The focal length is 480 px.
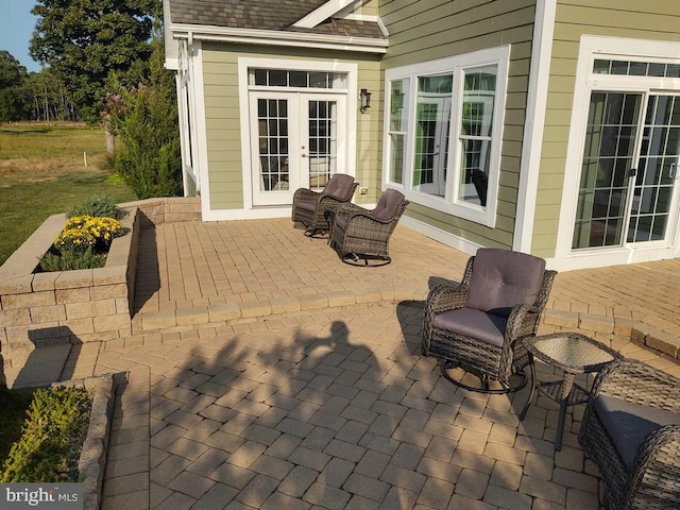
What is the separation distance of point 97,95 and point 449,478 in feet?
87.3

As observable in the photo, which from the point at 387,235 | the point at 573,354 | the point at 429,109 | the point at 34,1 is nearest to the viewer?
the point at 573,354

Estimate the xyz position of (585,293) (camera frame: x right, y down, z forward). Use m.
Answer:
(2.59, 0.41, 5.03)

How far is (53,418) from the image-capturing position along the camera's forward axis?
2.82 m

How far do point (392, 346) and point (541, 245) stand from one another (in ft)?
8.58

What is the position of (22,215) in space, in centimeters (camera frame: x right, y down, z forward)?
(-645, -81, 971)

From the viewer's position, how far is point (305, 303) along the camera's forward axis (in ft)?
15.5

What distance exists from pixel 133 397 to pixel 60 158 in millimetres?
21020

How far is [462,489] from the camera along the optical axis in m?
2.48

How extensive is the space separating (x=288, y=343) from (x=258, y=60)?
5658mm

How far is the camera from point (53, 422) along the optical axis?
2797 mm

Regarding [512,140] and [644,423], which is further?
[512,140]

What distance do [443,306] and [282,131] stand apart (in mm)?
5849

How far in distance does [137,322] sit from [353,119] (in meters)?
5.92

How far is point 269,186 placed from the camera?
8.70 m

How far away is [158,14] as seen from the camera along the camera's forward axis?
58.3 feet

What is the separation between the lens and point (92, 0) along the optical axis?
2425 cm

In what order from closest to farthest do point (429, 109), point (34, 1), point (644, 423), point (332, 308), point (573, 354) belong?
point (644, 423) < point (573, 354) < point (332, 308) < point (429, 109) < point (34, 1)

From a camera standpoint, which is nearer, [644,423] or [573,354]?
[644,423]

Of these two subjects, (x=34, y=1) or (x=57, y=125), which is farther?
(x=57, y=125)

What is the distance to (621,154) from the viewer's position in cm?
575

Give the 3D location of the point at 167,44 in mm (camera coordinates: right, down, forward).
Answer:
(-4291, -5241, 11875)

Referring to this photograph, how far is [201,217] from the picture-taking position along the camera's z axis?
27.5 feet
